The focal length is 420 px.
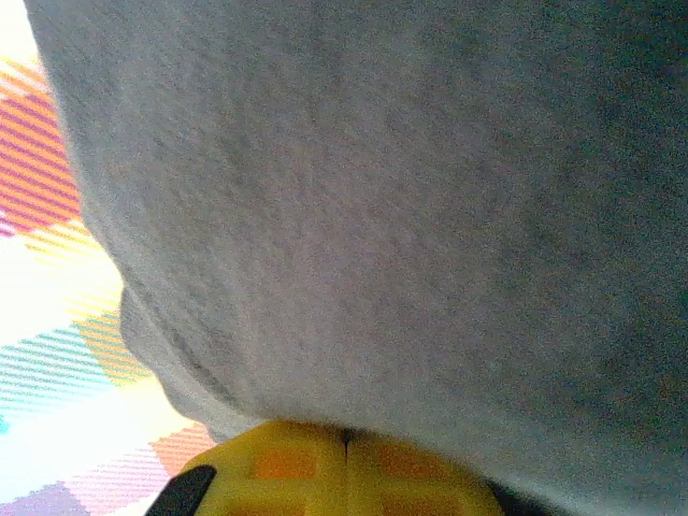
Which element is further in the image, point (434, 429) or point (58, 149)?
point (58, 149)

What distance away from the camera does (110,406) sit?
0.409 meters

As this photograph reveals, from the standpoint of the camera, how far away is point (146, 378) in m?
0.409

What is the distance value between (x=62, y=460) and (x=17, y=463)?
0.036m

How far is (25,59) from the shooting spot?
0.260 meters

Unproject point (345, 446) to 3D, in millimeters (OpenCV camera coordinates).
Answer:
(1, 33, 74)

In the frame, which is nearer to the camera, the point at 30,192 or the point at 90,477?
the point at 30,192

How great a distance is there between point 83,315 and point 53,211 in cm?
9.5

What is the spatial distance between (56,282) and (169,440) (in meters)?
0.225

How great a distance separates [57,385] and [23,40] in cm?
28.1

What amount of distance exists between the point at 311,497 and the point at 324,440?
1.4 cm

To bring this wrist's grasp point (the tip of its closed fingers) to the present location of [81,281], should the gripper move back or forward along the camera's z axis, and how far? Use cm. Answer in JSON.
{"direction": "forward", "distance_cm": 24.6}

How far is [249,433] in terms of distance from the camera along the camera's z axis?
0.240ft

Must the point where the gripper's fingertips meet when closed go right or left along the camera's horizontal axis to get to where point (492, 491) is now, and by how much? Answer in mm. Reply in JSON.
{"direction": "right", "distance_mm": 19}

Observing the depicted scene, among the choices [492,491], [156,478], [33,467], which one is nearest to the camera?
[492,491]

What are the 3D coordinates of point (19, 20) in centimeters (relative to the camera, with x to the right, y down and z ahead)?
(-19.1, -14.2, 25.1)

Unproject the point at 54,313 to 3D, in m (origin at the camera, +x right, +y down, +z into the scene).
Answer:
(-0.233, 0.044, 0.343)

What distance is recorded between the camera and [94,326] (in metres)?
0.362

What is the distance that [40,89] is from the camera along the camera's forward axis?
0.885 feet

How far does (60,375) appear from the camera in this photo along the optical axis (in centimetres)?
37.2

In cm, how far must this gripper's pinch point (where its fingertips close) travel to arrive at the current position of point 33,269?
32.8

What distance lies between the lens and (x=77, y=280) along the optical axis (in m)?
0.338

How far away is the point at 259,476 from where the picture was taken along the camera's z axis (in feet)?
0.231

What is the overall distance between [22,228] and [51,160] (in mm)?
57

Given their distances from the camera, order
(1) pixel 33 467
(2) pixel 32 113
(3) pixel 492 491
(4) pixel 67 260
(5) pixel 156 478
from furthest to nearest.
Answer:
(5) pixel 156 478
(1) pixel 33 467
(4) pixel 67 260
(2) pixel 32 113
(3) pixel 492 491

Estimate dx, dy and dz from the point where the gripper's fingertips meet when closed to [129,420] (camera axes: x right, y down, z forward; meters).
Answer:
(-0.214, 0.129, 0.333)
